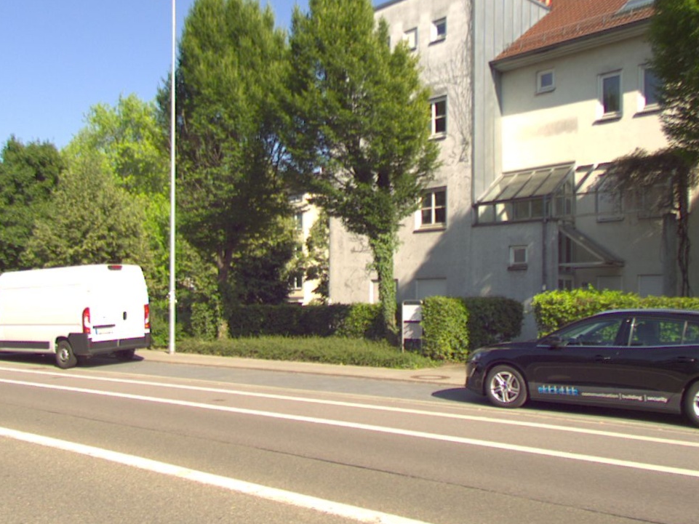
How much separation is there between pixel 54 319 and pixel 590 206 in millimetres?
14842

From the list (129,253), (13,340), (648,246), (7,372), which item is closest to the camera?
(7,372)

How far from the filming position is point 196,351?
20.2 meters

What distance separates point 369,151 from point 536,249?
665 centimetres

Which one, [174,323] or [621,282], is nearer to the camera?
[621,282]

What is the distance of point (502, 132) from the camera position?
23.3 metres

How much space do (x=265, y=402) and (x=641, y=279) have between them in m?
12.9

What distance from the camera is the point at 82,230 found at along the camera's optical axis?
32.2 meters

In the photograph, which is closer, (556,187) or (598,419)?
(598,419)

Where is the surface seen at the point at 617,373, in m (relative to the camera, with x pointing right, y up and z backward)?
(3.56, -1.45, -10.02)

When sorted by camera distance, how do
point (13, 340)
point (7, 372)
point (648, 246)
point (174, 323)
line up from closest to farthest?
point (7, 372), point (13, 340), point (648, 246), point (174, 323)

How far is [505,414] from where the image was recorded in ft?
34.2

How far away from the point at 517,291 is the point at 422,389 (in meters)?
8.50

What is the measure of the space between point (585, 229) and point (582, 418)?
12201mm

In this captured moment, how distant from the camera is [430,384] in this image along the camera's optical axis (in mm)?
13760

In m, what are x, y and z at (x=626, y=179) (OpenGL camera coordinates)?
(7.09, 2.04, -19.49)

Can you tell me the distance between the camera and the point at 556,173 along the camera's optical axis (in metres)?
22.1

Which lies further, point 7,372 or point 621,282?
point 621,282

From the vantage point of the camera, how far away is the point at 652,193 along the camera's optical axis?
65.9ft

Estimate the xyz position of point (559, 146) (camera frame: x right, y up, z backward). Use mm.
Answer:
(6071, 3257, -21936)

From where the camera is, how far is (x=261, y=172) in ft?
64.4

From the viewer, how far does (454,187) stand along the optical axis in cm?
2256

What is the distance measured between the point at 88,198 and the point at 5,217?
1218cm
